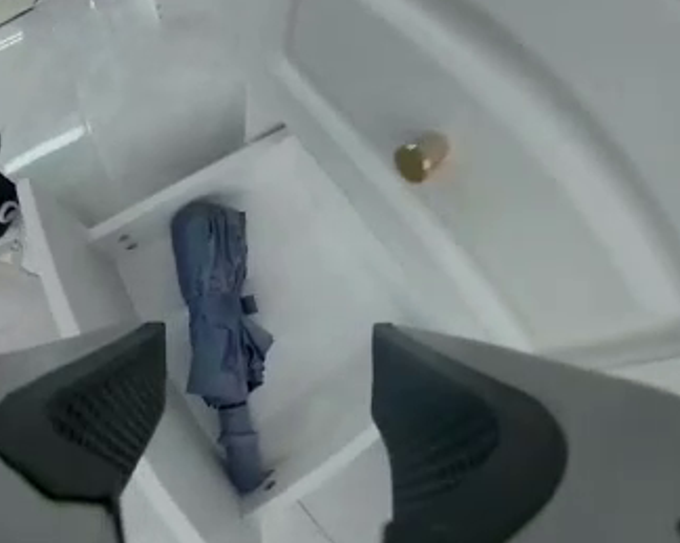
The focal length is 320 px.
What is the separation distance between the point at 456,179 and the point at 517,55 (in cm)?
7.4

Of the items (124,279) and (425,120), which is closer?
(425,120)

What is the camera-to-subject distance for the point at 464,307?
225 mm

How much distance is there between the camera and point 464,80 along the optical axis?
130 millimetres

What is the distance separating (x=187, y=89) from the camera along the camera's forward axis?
20.91 inches

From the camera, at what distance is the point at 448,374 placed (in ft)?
0.23

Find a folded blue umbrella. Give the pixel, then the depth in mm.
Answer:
(219, 346), 307 mm

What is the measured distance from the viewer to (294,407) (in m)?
0.40

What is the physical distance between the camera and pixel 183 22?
555 mm

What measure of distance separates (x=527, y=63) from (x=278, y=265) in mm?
348

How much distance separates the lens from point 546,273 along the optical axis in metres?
0.16

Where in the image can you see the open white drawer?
[229, 537]

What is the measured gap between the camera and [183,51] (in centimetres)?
54.2

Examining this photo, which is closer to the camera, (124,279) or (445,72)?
(445,72)

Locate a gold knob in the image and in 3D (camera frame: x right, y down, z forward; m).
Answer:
[422,158], at (0.045, -0.057, 0.161)

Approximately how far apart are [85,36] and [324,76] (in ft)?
2.65

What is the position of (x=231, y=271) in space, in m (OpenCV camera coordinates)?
(-0.114, 0.003, 0.331)

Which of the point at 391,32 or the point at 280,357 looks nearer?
the point at 391,32

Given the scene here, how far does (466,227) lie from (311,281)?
0.26 m

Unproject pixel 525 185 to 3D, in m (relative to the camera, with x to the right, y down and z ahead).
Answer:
(0.089, -0.036, 0.143)
